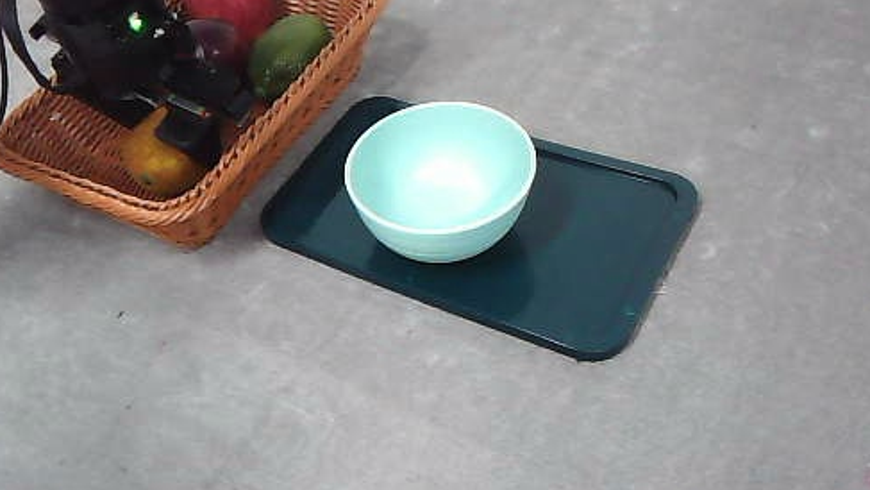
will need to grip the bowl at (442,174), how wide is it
I'd estimate 4.6 in.
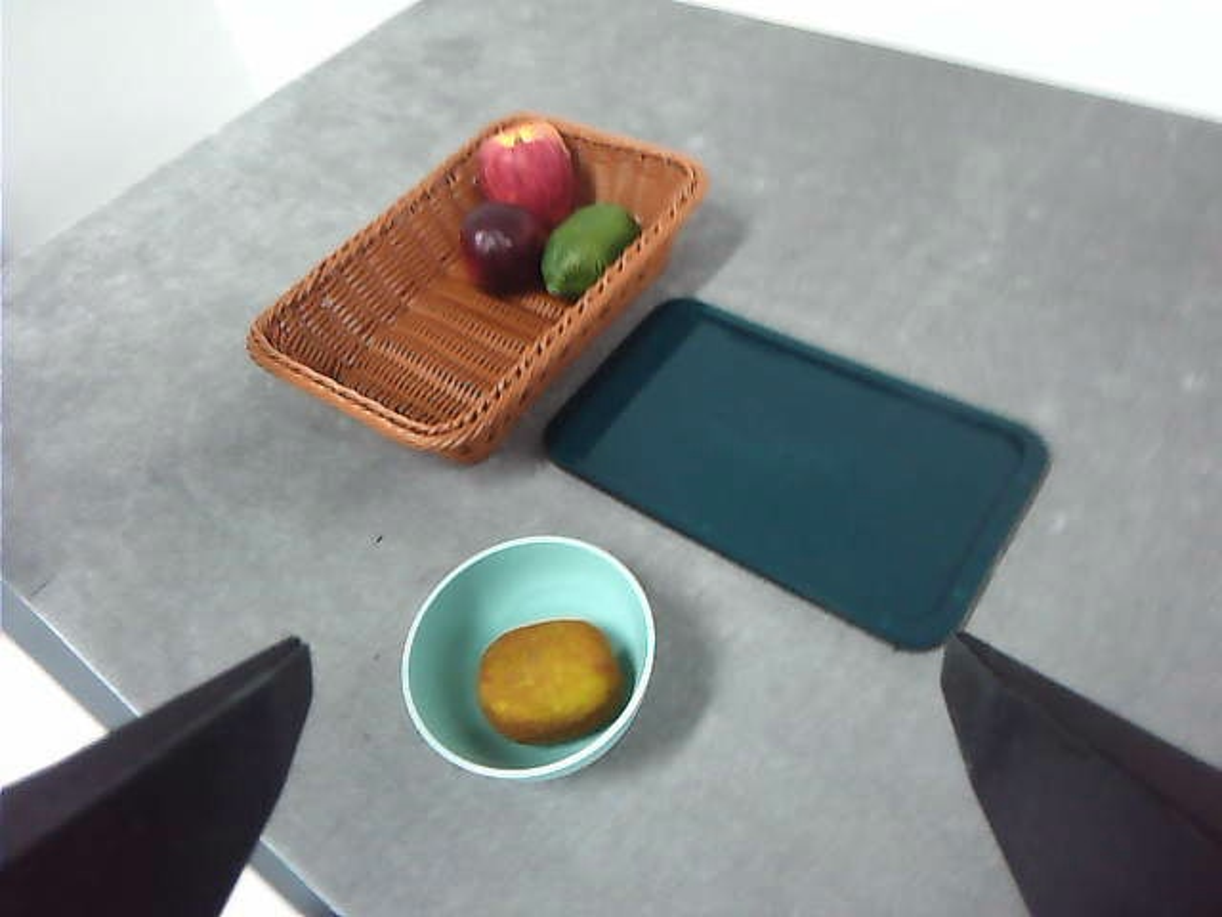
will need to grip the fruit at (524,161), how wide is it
I'd estimate 2.6 in.
